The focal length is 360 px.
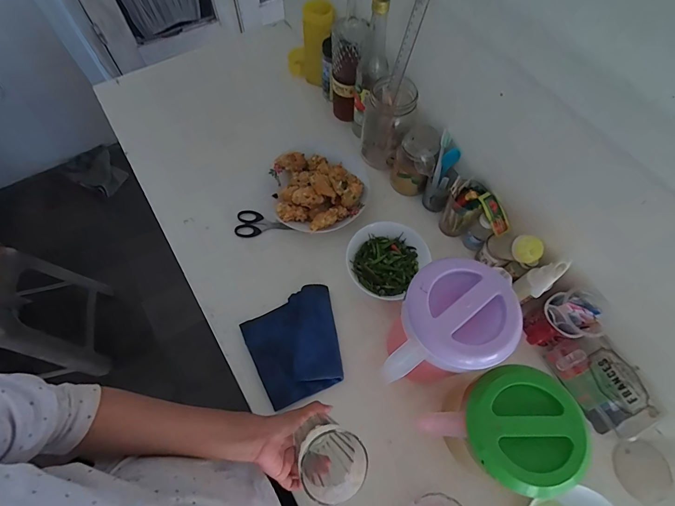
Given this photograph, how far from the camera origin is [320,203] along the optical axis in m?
0.661

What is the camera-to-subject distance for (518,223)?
2.163 feet

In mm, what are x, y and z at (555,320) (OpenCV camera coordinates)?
(325, 101, 534)

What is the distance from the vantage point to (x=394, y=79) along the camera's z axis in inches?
24.78

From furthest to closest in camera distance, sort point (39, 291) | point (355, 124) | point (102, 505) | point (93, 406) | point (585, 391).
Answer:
point (39, 291)
point (355, 124)
point (585, 391)
point (93, 406)
point (102, 505)

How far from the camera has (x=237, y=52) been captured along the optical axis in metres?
0.919

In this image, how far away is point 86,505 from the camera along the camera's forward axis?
218 millimetres

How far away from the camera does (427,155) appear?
0.633 m

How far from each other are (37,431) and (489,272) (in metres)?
0.450

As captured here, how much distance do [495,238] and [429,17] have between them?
365mm

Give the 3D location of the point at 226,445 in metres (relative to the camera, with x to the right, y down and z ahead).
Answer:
(-0.127, 0.219, 0.408)

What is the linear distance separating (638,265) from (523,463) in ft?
1.359

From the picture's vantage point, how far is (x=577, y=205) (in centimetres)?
62.4

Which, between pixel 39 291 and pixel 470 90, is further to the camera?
pixel 39 291

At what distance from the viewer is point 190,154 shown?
3.853ft

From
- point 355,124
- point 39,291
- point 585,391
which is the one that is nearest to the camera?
point 585,391

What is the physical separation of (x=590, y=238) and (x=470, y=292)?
0.375 metres

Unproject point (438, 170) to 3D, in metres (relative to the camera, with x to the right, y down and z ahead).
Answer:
(0.186, -0.153, 0.661)

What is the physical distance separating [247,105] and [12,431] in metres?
1.031

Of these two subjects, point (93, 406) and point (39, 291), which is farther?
point (39, 291)

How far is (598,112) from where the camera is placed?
563 millimetres

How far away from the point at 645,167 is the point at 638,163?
11mm

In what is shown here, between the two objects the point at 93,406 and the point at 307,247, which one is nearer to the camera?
the point at 93,406
